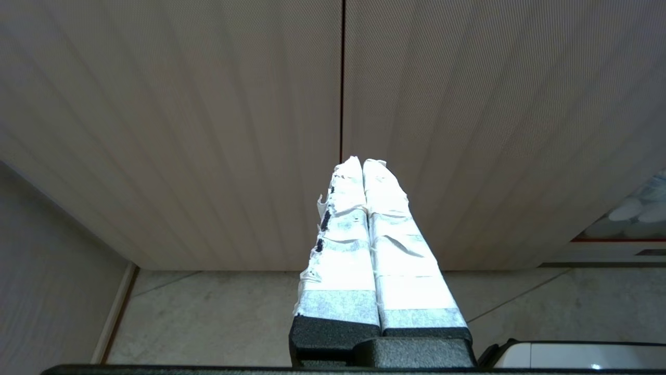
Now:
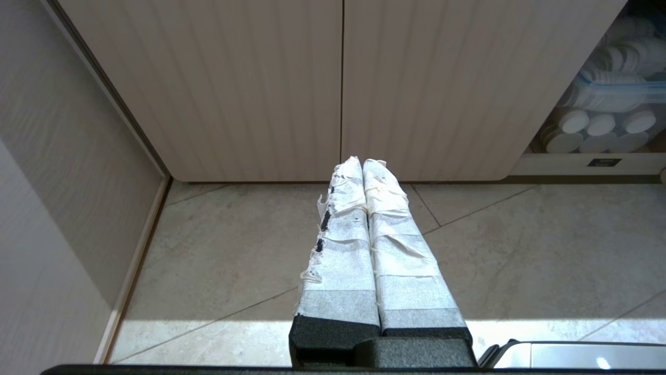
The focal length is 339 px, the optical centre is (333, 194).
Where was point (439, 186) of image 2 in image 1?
[456, 271]
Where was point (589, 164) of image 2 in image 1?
[638, 253]
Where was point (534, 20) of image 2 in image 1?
[605, 131]
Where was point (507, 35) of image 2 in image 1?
[565, 146]
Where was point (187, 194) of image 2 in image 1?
[158, 280]
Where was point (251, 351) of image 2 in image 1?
out of view
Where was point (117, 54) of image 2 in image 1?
[42, 162]
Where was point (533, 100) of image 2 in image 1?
[585, 205]
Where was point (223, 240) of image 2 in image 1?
[199, 345]
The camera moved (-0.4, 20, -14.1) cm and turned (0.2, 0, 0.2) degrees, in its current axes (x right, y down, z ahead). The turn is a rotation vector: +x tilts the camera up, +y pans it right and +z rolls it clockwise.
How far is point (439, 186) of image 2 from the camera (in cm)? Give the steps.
In image 1: (456, 271)
Lens distortion: small
With the camera's turn undone = (456, 271) rotated by (-0.2, 0, -0.2) degrees = (456, 272)
Disparity in y = 272 - 186 = 86 px
Pixels from centre = 272 - 194 = 78 px
Depth = (focal length × move down - pixels from centre × move ahead) / disparity = (339 × 20 - 78 × (-14.1)) / 86 = (6780 - (-1099.8)) / 86 = 7879.8 / 86 = 91.6 cm
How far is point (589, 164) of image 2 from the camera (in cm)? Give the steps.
In image 1: (638, 253)
Lens distortion: small
With the camera's turn undone = (638, 253) rotated by (-0.2, 0, -0.2) degrees = (638, 253)
Disparity in y = 253 - 164 = 89 px
Pixels from centre = 253 - 194 = 59 px
Depth = (focal length × move down - pixels from centre × move ahead) / disparity = (339 × 20 - 59 × (-14.1)) / 89 = (6780 - (-831.9)) / 89 = 7611.9 / 89 = 85.5 cm
